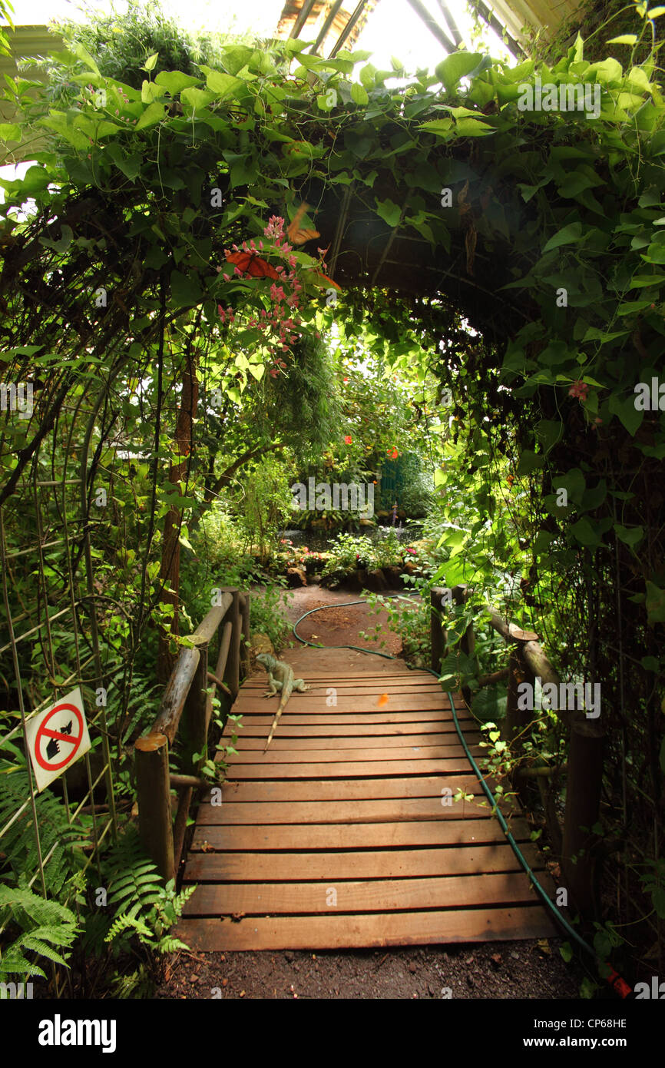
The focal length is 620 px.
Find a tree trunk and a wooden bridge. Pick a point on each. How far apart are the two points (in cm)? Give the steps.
Tree trunk: at (177, 516), depth ~ 291.3 cm
Wooden bridge: at (355, 824), depth ~ 251.6 cm
Difference across the image ~ 150.9 cm
Depth difference = 291.3 - 251.6 = 39.7 cm
Total distance = sqrt(difference across the image**2 + depth difference**2) = sqrt(150.9**2 + 39.7**2) = 156.0 cm
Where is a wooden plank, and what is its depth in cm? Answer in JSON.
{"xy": [365, 930], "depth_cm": 206.4}
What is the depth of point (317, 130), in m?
1.522
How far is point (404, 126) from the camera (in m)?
1.492
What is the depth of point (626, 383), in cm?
148.7
